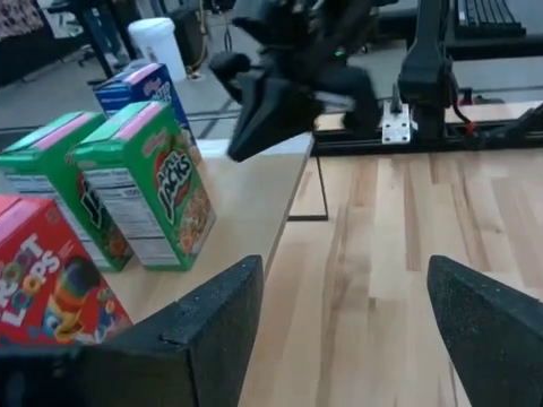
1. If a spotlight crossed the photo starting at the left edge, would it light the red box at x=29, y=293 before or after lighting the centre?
before
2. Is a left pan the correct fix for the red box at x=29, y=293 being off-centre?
yes
